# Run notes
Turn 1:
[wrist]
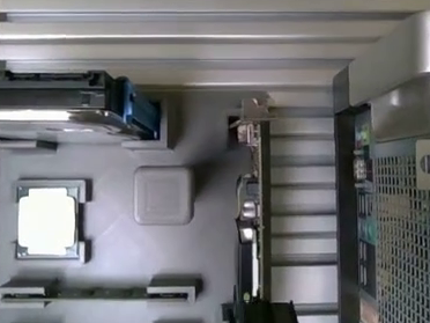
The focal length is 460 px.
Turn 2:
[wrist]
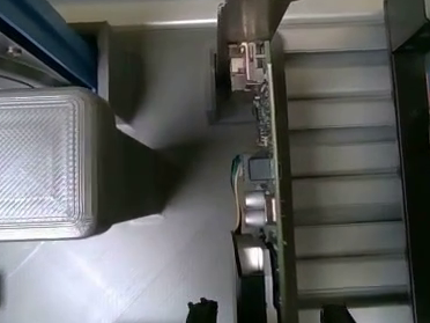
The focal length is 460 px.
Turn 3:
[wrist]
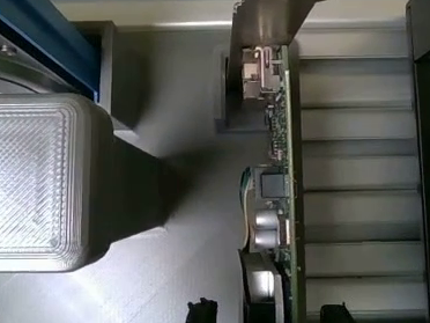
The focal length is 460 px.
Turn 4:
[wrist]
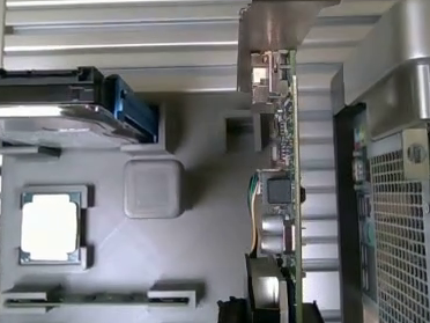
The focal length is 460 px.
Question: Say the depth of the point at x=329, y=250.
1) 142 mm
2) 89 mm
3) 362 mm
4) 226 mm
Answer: 3) 362 mm

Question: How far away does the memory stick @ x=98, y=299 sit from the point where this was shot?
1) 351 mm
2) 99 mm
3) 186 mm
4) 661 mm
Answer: 1) 351 mm

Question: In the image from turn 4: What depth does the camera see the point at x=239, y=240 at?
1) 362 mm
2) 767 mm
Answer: 1) 362 mm

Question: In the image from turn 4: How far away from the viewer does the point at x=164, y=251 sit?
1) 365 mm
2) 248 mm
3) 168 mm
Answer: 1) 365 mm

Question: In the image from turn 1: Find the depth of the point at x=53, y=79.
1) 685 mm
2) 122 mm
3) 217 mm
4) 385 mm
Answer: 3) 217 mm

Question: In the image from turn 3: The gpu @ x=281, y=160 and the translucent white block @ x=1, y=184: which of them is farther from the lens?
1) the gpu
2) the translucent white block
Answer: 1) the gpu

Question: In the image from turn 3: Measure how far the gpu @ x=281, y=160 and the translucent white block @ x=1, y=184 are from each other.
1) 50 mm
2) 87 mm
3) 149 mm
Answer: 2) 87 mm

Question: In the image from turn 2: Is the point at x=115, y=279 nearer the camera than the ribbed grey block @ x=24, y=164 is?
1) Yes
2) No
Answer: 2) No

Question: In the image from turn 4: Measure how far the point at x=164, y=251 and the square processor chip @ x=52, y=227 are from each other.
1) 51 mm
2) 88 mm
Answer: 2) 88 mm

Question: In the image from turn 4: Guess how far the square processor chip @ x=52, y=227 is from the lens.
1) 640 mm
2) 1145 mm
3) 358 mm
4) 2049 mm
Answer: 3) 358 mm

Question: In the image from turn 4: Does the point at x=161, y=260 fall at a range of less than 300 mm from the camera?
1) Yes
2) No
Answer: 2) No

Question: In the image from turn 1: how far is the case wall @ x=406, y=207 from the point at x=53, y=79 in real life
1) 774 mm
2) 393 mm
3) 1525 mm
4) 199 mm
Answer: 4) 199 mm

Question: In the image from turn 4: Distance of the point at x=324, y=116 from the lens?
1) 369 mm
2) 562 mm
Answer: 1) 369 mm

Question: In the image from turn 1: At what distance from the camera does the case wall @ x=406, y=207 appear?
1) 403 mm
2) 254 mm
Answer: 2) 254 mm

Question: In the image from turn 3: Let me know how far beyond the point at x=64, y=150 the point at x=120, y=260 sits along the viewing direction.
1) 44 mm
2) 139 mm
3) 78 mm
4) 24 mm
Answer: 2) 139 mm

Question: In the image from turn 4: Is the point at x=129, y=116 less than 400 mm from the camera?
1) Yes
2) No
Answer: 1) Yes

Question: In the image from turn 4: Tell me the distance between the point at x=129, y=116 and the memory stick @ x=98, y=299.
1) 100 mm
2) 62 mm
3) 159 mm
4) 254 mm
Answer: 3) 159 mm

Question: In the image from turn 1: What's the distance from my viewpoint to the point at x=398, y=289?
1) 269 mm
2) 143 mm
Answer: 1) 269 mm

